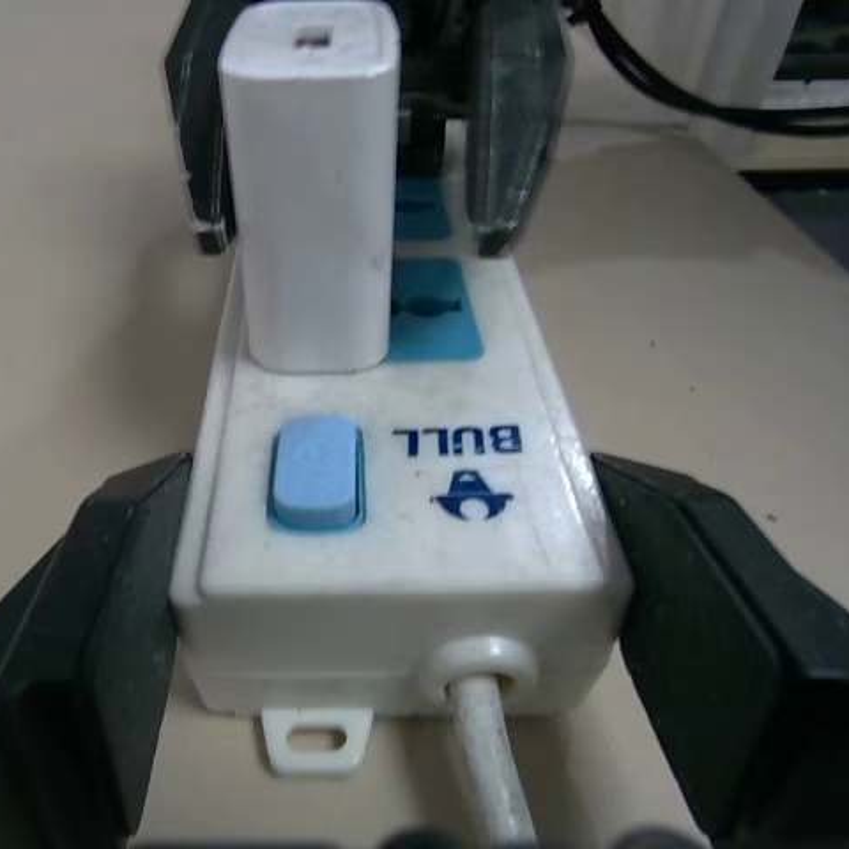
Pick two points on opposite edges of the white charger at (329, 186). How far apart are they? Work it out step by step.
Real span ≈ 2.1 cm
Edges: (232, 186), (393, 186)
Span in the image = 393 − 232 = 161 px
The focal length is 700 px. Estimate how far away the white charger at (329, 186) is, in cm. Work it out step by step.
Distance from the camera = focal length × real span ÷ span in the image = 700 × 2.1 ÷ 161 = 9.1 cm
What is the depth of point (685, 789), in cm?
7.3
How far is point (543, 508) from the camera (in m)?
0.092
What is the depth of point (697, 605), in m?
0.071
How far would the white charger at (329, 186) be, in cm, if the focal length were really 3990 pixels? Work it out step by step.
Distance from the camera = focal length × real span ÷ span in the image = 3990 × 2.1 ÷ 161 = 52.0 cm
